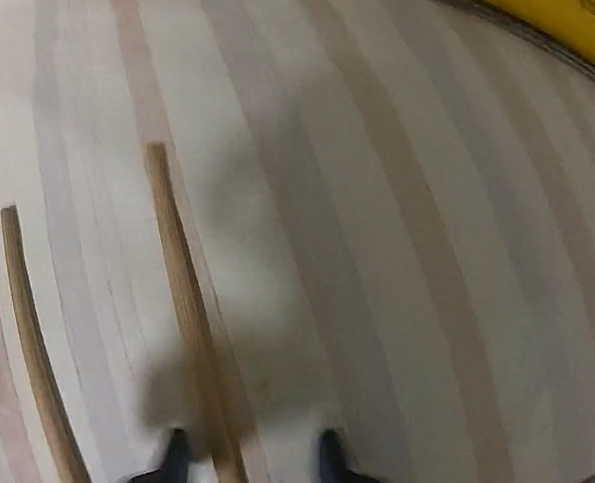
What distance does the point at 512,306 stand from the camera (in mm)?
131

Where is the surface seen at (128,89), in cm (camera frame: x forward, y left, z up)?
(14.9, 6.3, 6.2)

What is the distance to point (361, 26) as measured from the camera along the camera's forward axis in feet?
0.516

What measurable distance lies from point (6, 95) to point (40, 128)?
3.3cm

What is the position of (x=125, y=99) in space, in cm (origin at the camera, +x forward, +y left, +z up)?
(14.8, 6.4, 5.8)

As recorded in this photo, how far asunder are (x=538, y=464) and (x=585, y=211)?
0.098 m

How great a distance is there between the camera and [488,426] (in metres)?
0.120

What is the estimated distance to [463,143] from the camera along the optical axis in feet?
0.476

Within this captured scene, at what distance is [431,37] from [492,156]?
0.058 metres

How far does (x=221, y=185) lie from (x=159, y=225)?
0.025 meters

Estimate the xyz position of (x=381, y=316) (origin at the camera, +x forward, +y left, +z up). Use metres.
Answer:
(0.129, -0.026, -0.023)

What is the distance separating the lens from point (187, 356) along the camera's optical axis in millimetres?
126

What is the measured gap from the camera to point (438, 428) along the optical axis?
120 mm

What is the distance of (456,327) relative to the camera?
12.8cm

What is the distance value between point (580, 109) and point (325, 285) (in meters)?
0.146

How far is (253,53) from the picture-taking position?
15.2cm

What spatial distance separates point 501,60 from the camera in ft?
0.514
